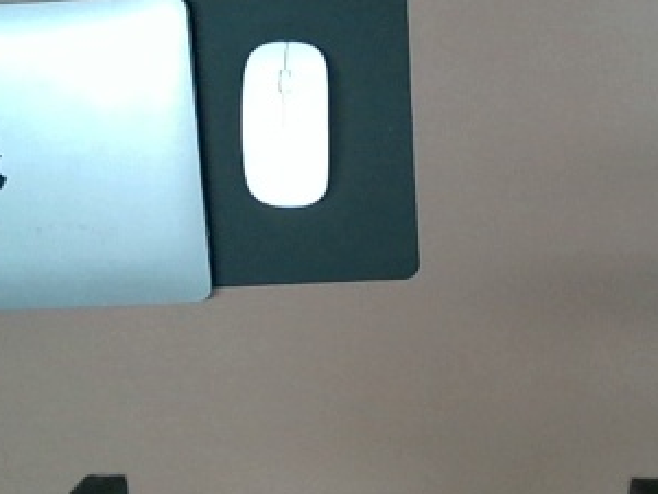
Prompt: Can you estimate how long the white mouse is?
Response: ~11.2 centimeters

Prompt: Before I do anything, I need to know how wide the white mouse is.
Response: ~5.7 centimeters

